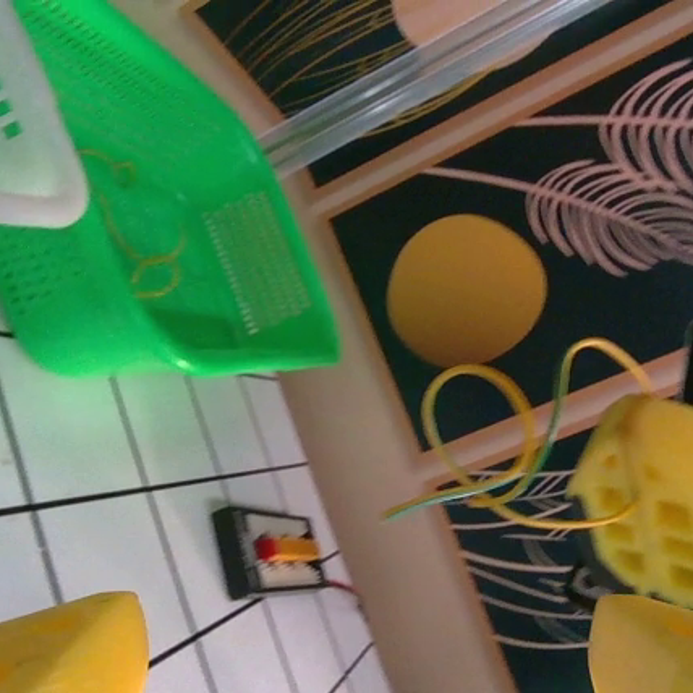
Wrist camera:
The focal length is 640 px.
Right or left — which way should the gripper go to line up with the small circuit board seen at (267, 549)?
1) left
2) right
1)

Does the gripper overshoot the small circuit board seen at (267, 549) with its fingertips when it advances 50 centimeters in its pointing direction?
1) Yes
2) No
1)

